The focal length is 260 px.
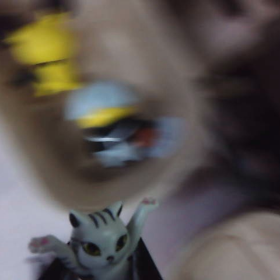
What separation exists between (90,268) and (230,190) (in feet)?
0.493

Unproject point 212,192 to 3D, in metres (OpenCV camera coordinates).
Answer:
(0.056, 0.041, 0.209)

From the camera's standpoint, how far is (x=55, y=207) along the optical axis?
0.200 meters

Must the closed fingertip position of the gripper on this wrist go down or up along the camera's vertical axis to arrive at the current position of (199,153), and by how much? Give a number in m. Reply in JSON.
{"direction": "up", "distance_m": 0.026}

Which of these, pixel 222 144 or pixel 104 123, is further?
pixel 222 144

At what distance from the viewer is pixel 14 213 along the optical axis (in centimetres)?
19.8

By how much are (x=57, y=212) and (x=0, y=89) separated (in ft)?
0.329

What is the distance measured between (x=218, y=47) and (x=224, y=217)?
0.130 metres

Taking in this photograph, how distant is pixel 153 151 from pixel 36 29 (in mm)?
114

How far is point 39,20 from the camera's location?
0.178 metres

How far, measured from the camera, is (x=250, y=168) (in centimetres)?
20.6

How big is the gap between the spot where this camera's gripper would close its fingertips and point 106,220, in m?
0.009

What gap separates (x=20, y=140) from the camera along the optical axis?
0.198m

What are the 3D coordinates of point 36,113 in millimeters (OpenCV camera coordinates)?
(-77, -19, 196)

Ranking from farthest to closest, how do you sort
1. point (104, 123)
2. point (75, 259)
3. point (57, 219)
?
point (57, 219), point (104, 123), point (75, 259)

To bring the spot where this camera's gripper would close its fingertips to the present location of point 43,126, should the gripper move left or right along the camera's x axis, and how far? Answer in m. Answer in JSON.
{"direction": "left", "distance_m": 0.060}

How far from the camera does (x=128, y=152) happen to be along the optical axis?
18.4 centimetres

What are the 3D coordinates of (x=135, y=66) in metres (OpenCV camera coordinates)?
(-0.004, -0.056, 0.200)

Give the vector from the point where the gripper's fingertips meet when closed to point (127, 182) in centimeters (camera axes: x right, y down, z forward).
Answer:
(0.2, -0.4, 10.8)

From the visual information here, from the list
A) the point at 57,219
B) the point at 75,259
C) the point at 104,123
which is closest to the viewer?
the point at 75,259

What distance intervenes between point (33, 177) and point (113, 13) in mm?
136

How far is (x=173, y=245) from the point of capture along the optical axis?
0.678ft

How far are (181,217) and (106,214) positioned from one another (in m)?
0.126

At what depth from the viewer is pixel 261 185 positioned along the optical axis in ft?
0.673

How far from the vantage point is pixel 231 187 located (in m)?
0.210
